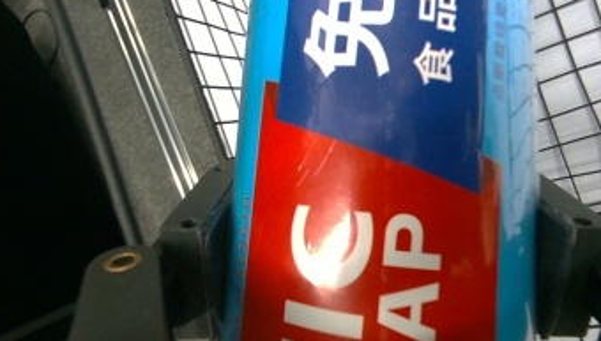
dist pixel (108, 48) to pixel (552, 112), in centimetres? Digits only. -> 105.7
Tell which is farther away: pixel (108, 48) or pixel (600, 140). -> pixel (108, 48)
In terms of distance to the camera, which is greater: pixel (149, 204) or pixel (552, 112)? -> pixel (149, 204)
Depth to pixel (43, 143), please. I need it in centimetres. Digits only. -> 101.0
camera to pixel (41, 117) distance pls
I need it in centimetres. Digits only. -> 102.5
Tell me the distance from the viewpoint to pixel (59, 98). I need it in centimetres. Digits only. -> 107.1
